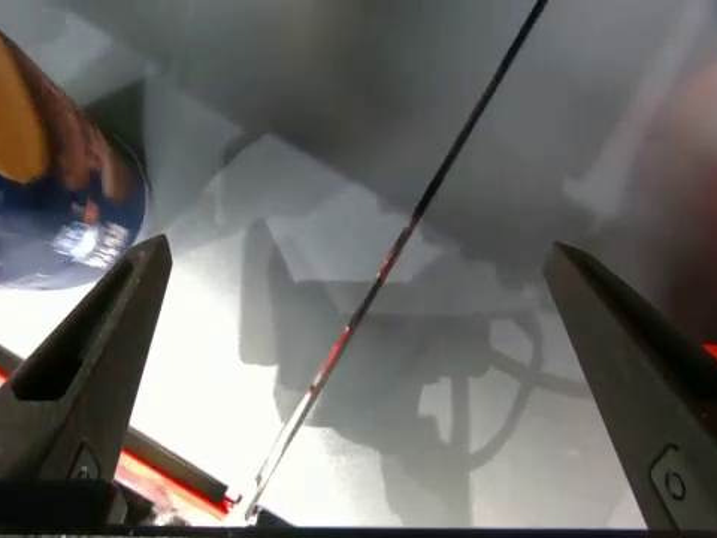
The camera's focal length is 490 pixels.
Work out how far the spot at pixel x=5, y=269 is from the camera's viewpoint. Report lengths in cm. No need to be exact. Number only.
12
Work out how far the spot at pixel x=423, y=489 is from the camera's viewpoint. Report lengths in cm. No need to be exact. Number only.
18
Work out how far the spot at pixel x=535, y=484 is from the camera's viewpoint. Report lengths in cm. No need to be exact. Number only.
19
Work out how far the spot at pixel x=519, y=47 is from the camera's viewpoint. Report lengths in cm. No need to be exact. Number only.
21
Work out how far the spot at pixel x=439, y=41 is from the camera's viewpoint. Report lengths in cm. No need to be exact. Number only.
21
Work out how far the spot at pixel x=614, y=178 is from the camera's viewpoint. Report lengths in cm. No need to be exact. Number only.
21
